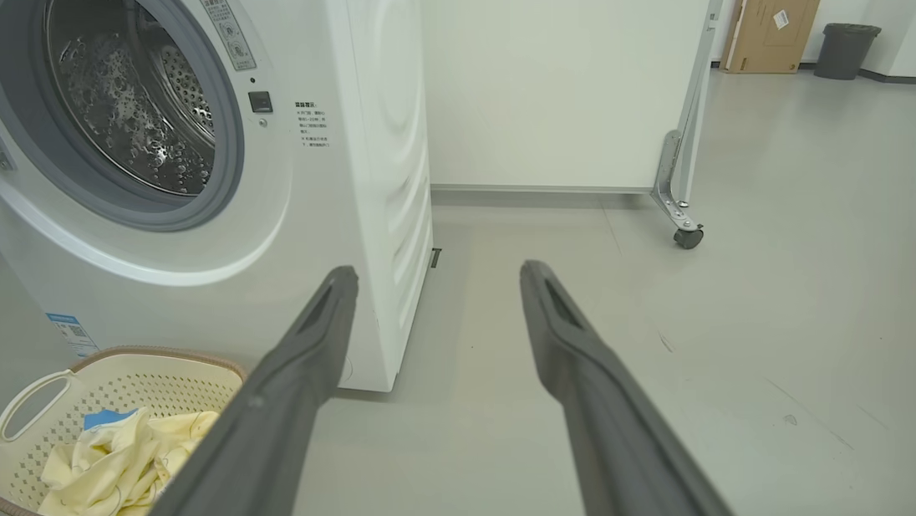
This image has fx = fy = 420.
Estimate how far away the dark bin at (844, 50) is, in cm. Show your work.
Actual size ≈ 24.1 cm
Edges: (821, 45), (865, 55)
Size in the image = √((865 − 821)² + (55 − 45)²) = 45 px
Distance from the camera = focal length × actual size ÷ size in the image = 420 × 24.1 ÷ 45 = 224.9 cm
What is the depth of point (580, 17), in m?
0.911
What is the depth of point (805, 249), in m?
0.943
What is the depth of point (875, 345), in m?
0.692
